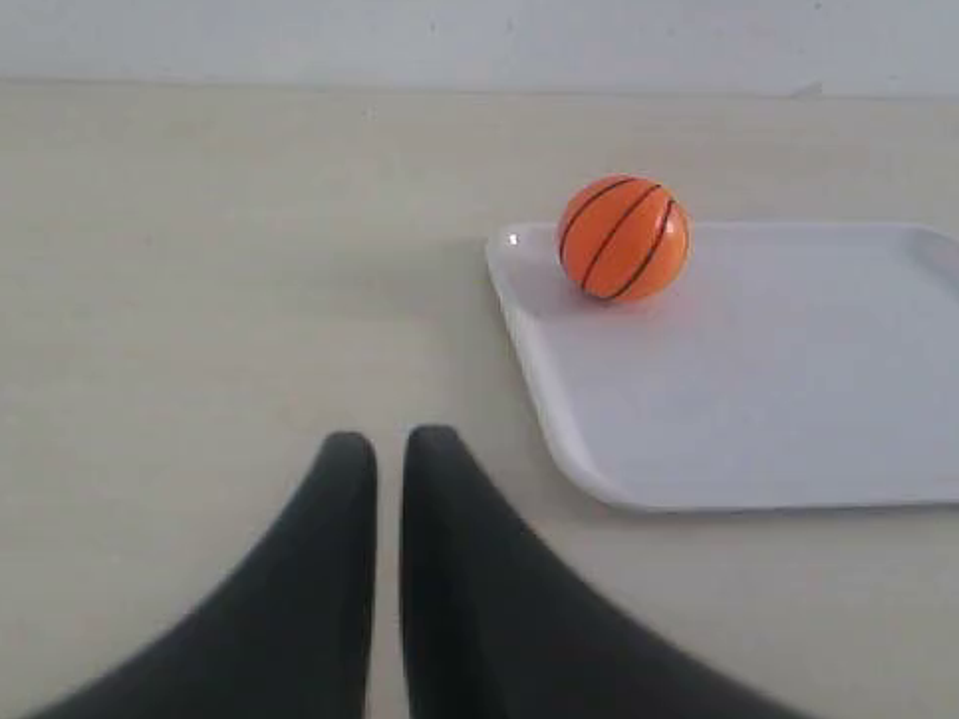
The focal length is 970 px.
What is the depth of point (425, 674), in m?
0.094
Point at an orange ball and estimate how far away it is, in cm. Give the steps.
Position in the image: (624, 239)
Edges: (558, 239), (687, 239)
Apparent size = 687 − 558 = 129 px
Physical size ≈ 5.7 cm
Distance from the camera = focal length × physical size / apparent size = 970 × 5.7 / 129 = 42.9 cm
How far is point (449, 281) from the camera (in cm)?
48.1
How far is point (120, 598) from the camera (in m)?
0.318
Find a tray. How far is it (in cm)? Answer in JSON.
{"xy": [789, 386], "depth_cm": 42.2}
